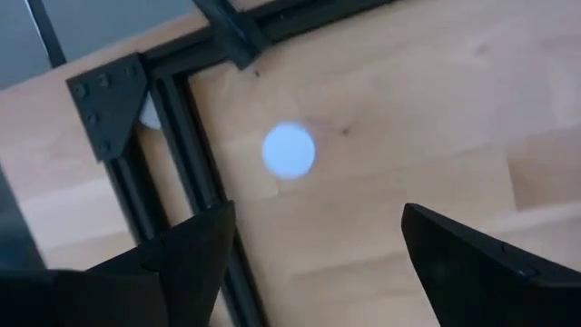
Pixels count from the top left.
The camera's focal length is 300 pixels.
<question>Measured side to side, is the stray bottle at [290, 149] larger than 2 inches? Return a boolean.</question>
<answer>false</answer>
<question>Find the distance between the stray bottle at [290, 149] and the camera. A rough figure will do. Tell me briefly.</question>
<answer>From the viewpoint of this photo, the stray bottle at [290, 149] is 14 centimeters away.</answer>
